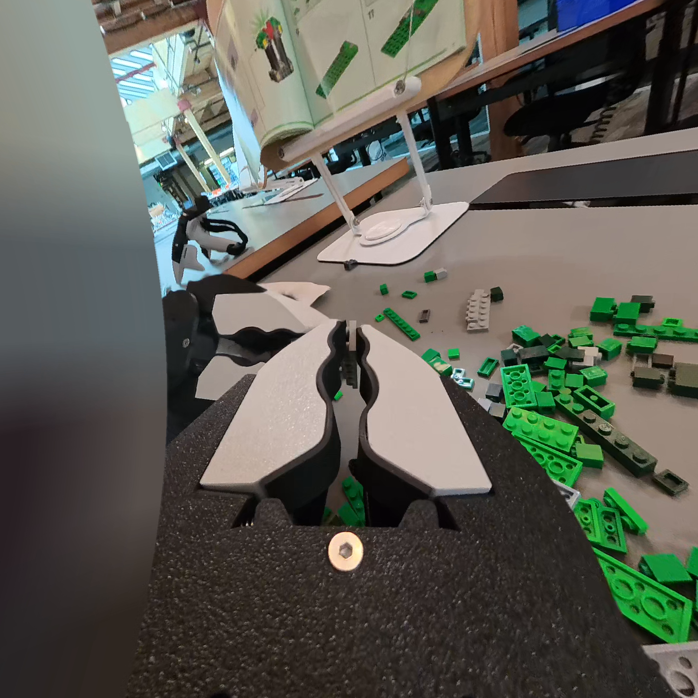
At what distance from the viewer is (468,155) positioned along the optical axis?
2040 mm

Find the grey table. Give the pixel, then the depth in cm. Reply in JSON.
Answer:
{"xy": [529, 257], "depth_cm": 28.2}

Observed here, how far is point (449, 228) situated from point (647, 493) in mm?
357

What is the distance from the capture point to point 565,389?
16.7 centimetres

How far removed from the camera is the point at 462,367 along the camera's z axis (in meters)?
0.218

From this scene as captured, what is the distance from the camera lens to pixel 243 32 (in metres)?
0.352

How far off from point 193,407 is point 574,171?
1.648ft

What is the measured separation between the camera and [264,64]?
34.8 cm

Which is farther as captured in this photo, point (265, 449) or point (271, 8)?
point (271, 8)

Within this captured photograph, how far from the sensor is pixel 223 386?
0.168 metres

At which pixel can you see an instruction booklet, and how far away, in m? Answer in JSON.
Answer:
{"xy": [340, 56], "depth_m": 0.338}

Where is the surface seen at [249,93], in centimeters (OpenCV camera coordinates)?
(-12.5, -32.2, 36.8)

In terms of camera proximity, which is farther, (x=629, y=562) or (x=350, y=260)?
(x=350, y=260)

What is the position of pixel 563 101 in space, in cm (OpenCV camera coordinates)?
(118.7, -137.0, 162.0)

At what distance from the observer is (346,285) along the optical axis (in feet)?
1.316

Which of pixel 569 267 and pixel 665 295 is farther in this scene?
pixel 569 267

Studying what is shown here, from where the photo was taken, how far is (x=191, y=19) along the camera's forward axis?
4.369 m

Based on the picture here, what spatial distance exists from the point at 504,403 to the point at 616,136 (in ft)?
9.852

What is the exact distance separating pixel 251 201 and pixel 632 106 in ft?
10.449

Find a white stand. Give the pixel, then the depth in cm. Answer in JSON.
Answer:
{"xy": [396, 234], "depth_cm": 44.5}
